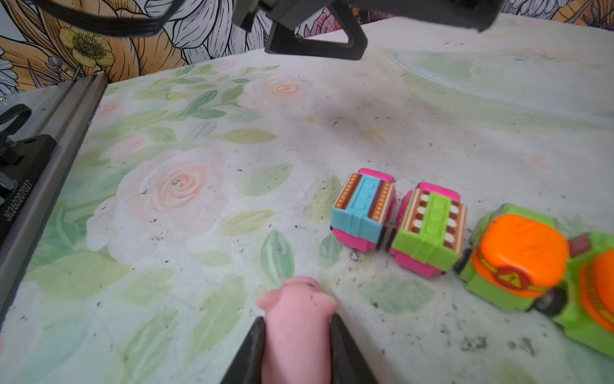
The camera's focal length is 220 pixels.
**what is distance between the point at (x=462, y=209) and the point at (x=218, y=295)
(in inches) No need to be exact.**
~5 inches

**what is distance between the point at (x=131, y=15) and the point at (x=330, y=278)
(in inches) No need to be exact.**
~19 inches

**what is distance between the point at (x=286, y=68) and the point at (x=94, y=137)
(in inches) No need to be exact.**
~10 inches

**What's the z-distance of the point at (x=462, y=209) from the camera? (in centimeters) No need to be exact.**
The depth is 11 centimeters.

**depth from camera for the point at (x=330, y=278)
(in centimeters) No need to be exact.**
Roughly 12 centimeters.

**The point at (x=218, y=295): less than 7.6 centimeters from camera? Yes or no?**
no

